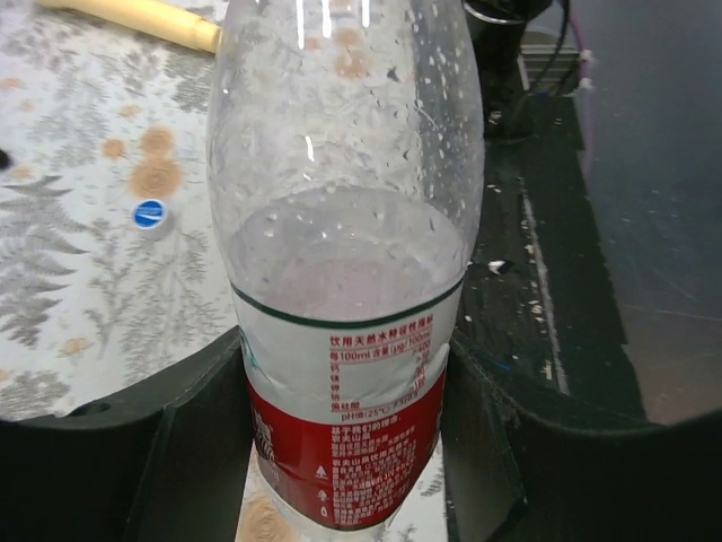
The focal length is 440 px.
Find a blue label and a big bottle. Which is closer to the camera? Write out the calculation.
Blue label: pixel (149, 213), depth ~ 35.3 cm
Big bottle: pixel (346, 119), depth ~ 7.5 cm
Compare the depths: 7.5 < 35.3
Closer: big bottle
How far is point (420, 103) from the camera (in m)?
0.077
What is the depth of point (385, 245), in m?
0.080
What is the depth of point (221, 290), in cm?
34.2
